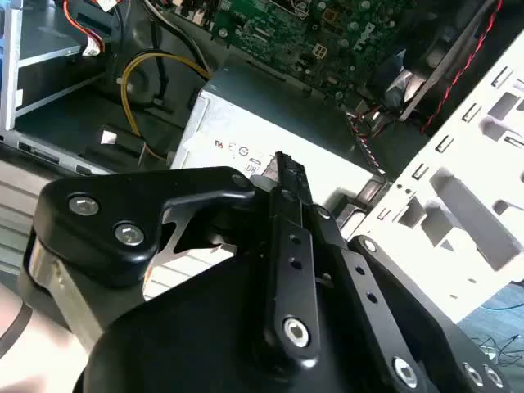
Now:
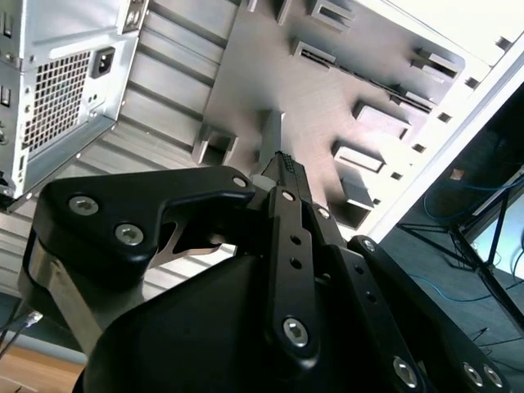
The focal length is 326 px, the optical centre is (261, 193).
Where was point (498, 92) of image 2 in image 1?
out of view
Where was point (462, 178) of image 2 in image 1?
hidden
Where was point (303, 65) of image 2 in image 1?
[491, 143]
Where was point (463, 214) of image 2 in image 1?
hidden
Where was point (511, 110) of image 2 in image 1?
out of view
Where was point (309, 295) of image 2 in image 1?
on the gripper
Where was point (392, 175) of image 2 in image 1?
out of view
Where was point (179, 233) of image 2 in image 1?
on the gripper
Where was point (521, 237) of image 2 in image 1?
out of view
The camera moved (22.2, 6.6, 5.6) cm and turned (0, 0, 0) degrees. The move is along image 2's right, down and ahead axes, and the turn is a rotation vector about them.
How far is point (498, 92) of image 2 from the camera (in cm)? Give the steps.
Match in image 1: out of view, so can't triangulate
Estimated depth ≈ 32.1 cm
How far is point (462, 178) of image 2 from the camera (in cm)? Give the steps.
Match in image 1: hidden, so can't triangulate
Estimated depth ≈ 124.9 cm
